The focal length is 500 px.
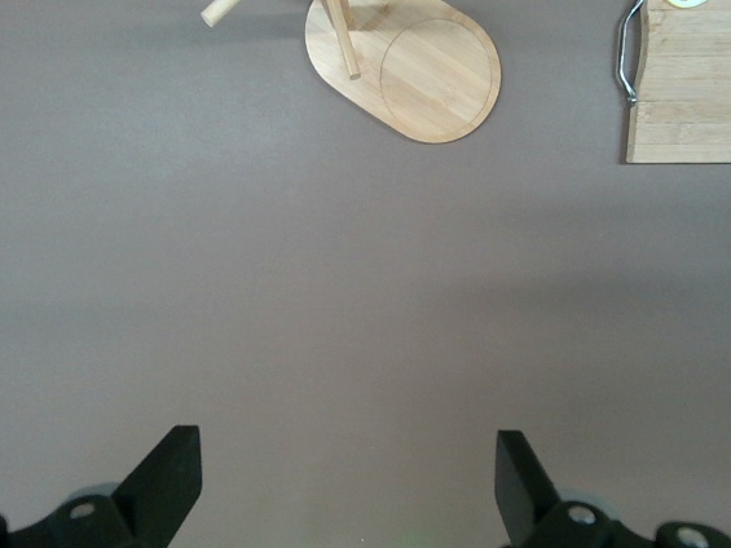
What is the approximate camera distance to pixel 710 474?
2.060ft

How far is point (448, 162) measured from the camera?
55.9cm

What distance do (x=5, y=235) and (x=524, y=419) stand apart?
664 millimetres

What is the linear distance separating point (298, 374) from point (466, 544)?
325mm

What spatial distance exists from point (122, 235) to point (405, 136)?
13.75 inches

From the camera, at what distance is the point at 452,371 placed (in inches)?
24.10

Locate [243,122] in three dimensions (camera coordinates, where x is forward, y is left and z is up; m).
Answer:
(0.560, 0.135, 0.170)

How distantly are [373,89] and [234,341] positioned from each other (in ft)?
1.10

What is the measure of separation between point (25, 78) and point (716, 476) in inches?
37.68

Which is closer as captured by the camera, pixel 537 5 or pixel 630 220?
pixel 537 5

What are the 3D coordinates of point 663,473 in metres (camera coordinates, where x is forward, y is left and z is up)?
(0.630, -0.382, -0.257)

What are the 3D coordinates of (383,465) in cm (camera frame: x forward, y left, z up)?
(64.4, -2.3, -24.6)

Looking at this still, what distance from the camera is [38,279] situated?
2.000 ft

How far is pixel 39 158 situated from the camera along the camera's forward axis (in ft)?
1.90

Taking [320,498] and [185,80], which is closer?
[185,80]

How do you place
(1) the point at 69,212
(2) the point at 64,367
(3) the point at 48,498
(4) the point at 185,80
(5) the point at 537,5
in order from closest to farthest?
(5) the point at 537,5 < (4) the point at 185,80 < (1) the point at 69,212 < (2) the point at 64,367 < (3) the point at 48,498

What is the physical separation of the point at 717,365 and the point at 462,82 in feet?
1.51

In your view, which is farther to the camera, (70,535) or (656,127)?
(656,127)

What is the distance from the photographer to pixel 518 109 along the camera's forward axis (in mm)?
543

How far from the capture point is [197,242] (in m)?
0.59

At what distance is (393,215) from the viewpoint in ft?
1.89

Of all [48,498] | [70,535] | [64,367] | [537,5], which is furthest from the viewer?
[48,498]

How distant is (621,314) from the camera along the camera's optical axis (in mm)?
588
